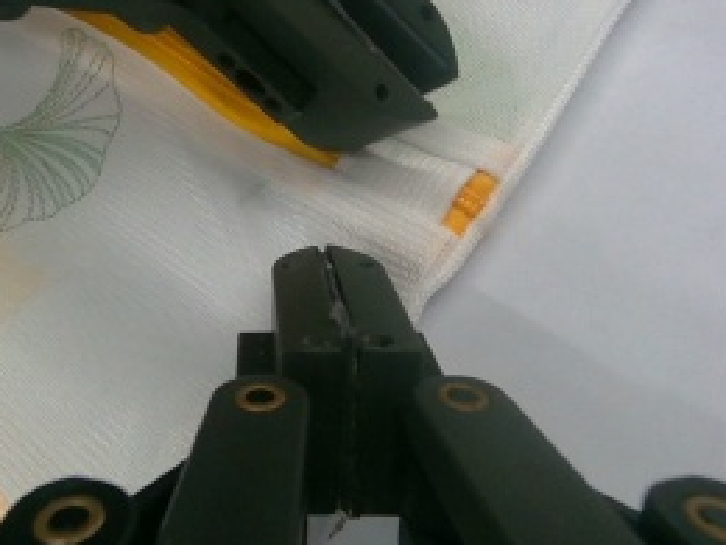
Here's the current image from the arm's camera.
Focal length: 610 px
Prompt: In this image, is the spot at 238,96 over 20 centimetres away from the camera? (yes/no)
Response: no

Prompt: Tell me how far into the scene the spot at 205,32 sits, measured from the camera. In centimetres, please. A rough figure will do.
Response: 9 centimetres

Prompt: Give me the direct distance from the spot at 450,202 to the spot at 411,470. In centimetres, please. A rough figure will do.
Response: 6 centimetres

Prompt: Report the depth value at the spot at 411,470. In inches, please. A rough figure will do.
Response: 3 inches

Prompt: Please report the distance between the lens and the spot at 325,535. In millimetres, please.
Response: 91 millimetres

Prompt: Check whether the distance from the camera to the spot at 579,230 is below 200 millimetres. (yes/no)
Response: yes

